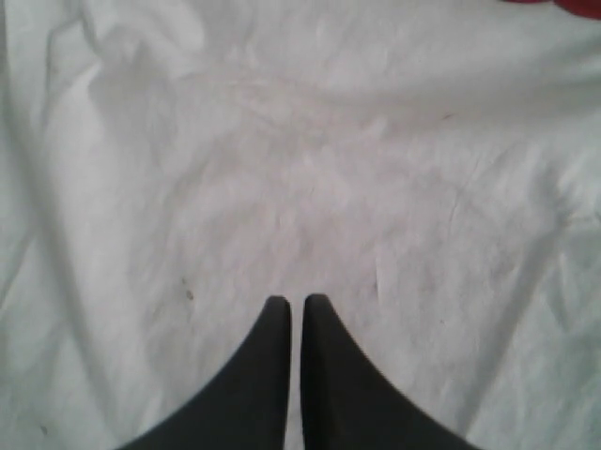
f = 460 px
Estimate the camera's range to the surface at column 452, row 69.
A. 37.0 cm
B. 20.9 cm
B.
how far past the surface at column 547, row 176 is the surface at column 249, row 158, depth-wise
A. 3.7 cm
B. 2.5 cm
A.
Work out how far the surface at column 547, row 277 is from the camera's viewpoint.
A. 12.8 cm
B. 8.7 cm
C. 28.0 cm
D. 18.9 cm
D.
What's the range from the camera to the surface at column 592, row 55?
A. 159.9 cm
B. 39.0 cm
C. 19.3 cm
D. 79.0 cm
C.
